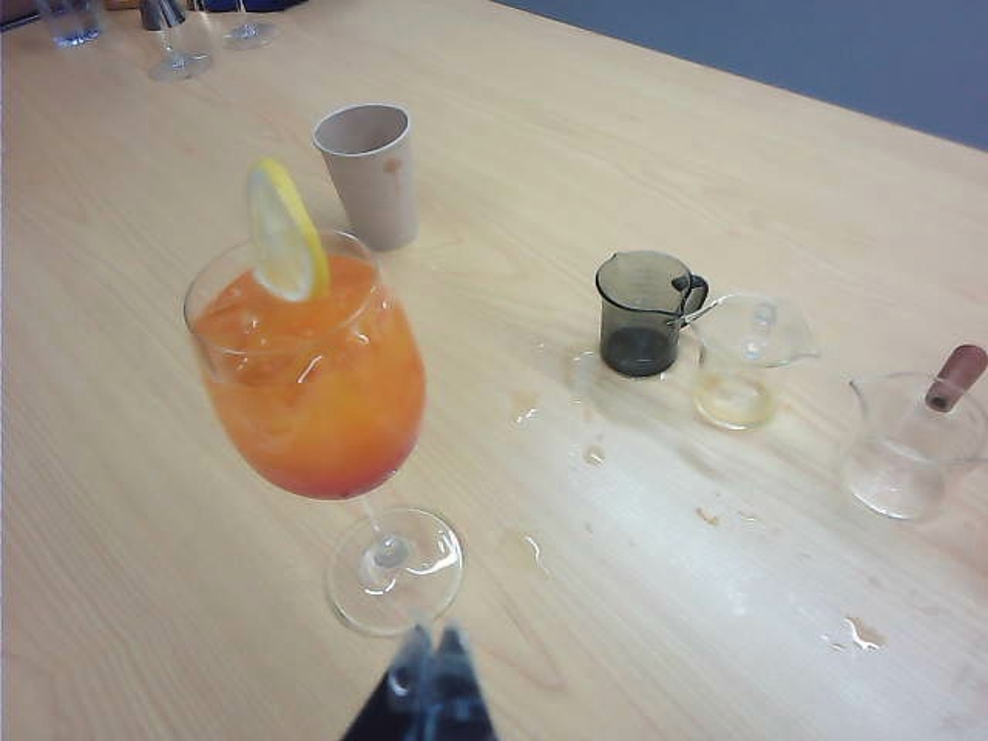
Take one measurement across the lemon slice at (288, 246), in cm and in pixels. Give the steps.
Real span ≈ 4.5 cm
Edge pixels: (281, 164), (294, 299)
Apparent span = √((294 − 281)² + (299 − 164)²) = 136 px
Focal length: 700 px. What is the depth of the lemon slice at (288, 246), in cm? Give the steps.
Depth = focal length × real span ÷ apparent span = 700 × 4.5 ÷ 136 = 23.2 cm
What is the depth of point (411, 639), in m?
0.352
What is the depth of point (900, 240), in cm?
53.6
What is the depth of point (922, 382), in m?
0.379
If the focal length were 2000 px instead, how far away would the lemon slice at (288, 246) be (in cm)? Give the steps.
Depth = focal length × real span ÷ apparent span = 2000 × 4.5 ÷ 136 = 66.2 cm
